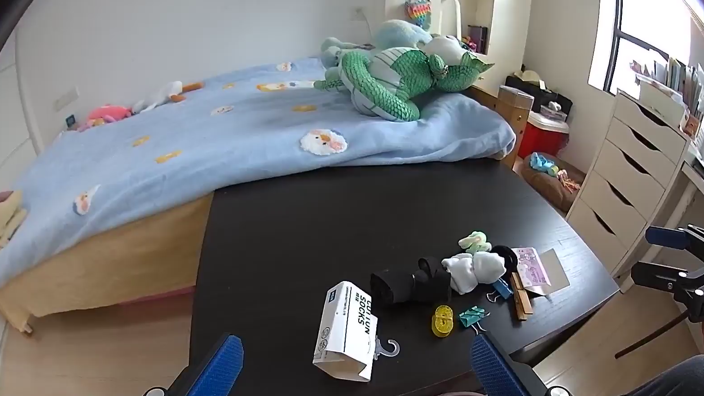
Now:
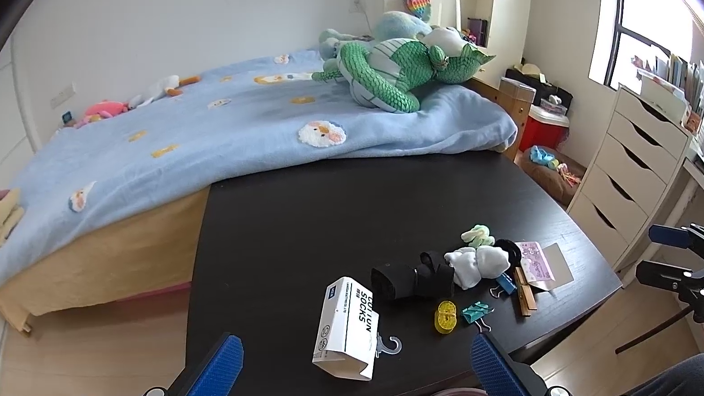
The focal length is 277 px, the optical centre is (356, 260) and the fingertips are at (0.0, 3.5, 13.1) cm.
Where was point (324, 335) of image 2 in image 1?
[324, 336]
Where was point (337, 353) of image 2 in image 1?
[337, 353]
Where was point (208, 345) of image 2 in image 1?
[209, 346]
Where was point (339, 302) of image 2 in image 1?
[338, 305]
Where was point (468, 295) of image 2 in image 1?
[465, 300]
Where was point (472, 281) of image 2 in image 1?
[469, 286]
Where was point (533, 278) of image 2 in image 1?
[529, 283]
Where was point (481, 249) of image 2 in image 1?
[477, 255]
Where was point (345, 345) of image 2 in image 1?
[344, 346]
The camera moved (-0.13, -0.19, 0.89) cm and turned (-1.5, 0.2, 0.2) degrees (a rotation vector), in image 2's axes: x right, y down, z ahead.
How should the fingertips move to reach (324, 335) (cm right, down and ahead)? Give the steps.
In image 1: (324, 336)
Lens distortion: small
Corrected for the turn = (324, 336) rotated by (1.5, -0.2, -0.2) degrees = (323, 328)
Disparity in y = 328 - 335 = -7 px, too small to triangulate
Depth by eye ≈ 18.9 cm
Right of the camera ≈ -2.3 cm
Down from the camera ≈ 5.3 cm
Offset = (right, down, depth) - fingertips = (-2.3, 5.3, 18.9) - (0.0, 3.5, 13.1) = (-2.3, 1.8, 5.8) cm
Between the fingers? no
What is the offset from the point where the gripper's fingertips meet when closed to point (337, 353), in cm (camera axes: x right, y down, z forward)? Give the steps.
In image 1: (337, 353)
Lens distortion: small
Corrected for the turn = (337, 353) rotated by (1.5, -0.2, -0.2) degrees = (337, 345)
Disparity in y = 345 - 353 = -8 px, too small to triangulate
Depth by eye ≈ 17.8 cm
Right of the camera ≈ -1.3 cm
Down from the camera ≈ 6.2 cm
Offset = (right, down, depth) - fingertips = (-1.3, 6.2, 17.8) - (0.0, 3.5, 13.1) = (-1.3, 2.7, 4.7) cm
Between the fingers? no
